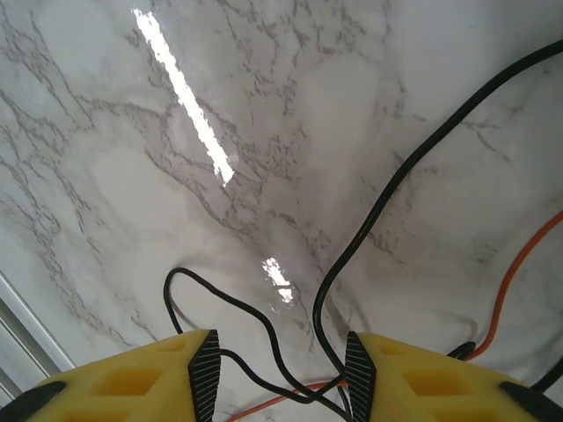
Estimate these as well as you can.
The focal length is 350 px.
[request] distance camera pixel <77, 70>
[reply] 9.8 cm
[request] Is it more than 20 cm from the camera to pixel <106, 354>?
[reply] no
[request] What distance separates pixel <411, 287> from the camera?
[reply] 10.9 cm
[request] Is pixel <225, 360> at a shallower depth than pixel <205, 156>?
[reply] no
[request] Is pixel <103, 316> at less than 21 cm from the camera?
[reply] yes
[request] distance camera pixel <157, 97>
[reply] 9.8 cm
